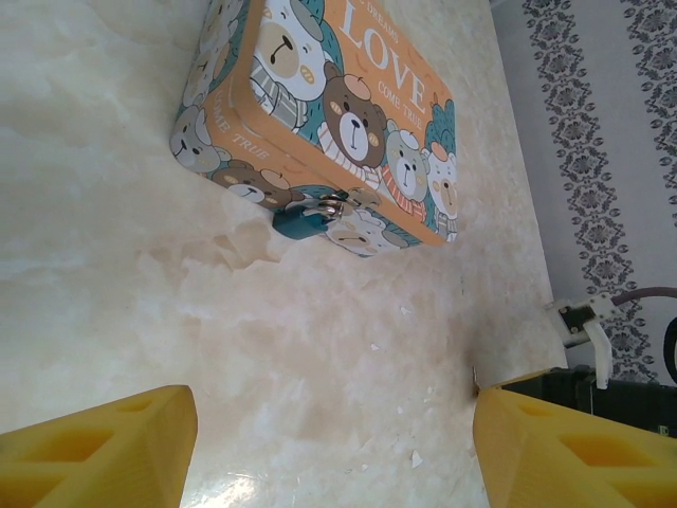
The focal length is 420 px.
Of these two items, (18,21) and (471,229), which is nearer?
(18,21)

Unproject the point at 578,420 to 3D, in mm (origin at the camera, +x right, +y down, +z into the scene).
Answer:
(45, 29, 74)

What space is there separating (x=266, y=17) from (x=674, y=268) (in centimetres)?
71.3

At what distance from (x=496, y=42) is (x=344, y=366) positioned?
0.661 meters

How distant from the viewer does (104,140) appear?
19.1 centimetres

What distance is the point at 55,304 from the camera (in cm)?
16.5

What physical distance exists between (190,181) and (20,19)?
0.095 meters

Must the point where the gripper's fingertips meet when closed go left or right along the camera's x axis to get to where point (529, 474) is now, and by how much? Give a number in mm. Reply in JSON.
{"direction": "right", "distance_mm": 33}

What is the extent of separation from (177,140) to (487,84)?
54.9 cm

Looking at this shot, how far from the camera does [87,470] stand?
5.9cm

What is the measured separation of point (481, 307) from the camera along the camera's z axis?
1.508 feet

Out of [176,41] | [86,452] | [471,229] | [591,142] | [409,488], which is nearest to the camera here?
[86,452]

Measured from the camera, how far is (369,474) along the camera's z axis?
0.919 feet

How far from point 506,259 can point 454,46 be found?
29.1 centimetres

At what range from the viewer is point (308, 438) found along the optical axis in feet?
0.813

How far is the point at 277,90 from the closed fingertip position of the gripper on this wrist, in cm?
13.5

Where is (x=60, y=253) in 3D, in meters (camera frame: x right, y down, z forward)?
(-0.111, -0.002, 0.170)

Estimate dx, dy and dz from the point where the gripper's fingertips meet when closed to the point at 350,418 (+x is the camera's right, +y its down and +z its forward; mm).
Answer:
(12, 73, 183)

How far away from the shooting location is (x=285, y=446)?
9.23 inches

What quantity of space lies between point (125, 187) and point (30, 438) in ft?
0.489

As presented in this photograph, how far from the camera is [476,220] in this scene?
1.620 ft

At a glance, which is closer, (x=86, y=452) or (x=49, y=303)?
(x=86, y=452)

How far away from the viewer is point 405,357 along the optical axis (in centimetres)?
33.6

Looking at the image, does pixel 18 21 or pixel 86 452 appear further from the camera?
pixel 18 21

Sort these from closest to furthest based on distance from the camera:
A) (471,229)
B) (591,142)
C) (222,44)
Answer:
(222,44), (471,229), (591,142)

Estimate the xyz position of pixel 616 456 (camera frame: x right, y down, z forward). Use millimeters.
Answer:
(48, 34, 70)

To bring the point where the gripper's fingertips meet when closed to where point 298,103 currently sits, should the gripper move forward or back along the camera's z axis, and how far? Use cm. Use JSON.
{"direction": "forward", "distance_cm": 9.0}
